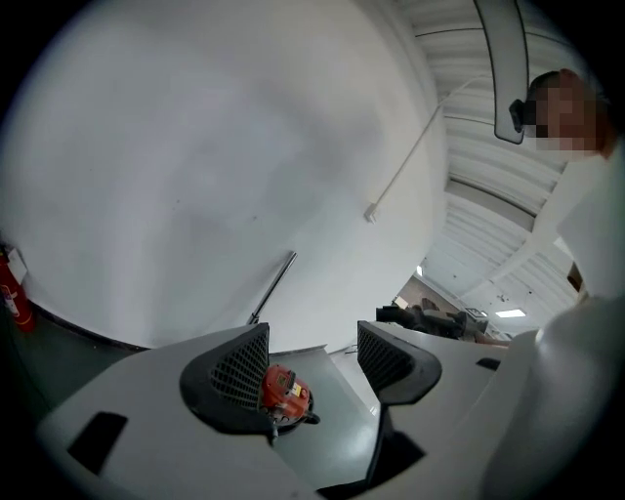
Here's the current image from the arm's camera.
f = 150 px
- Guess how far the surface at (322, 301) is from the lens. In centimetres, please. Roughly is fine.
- Looks like 101cm.
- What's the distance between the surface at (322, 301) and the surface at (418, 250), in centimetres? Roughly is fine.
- 157cm or so.
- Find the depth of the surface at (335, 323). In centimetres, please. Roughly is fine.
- That's 137cm.
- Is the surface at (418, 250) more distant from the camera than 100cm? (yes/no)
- yes
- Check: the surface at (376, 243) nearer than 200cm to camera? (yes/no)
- yes
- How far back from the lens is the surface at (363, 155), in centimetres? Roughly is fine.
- It's roughly 59cm from the lens.
